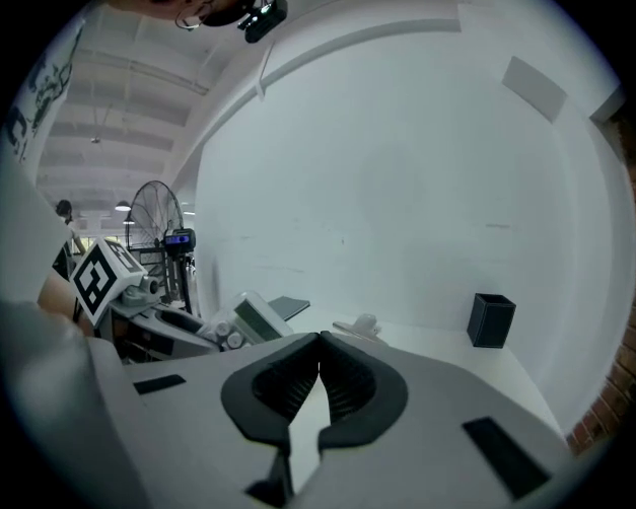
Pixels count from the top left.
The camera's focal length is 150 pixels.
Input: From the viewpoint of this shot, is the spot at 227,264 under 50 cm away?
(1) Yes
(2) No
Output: 2
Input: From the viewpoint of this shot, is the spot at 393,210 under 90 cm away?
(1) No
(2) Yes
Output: 2
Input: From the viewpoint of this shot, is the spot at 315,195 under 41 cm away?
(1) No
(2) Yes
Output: 1
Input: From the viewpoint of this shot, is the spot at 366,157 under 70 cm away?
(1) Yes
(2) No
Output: 1
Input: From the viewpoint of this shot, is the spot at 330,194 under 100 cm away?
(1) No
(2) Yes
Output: 2
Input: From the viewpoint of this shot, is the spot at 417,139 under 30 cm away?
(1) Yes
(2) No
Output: 2
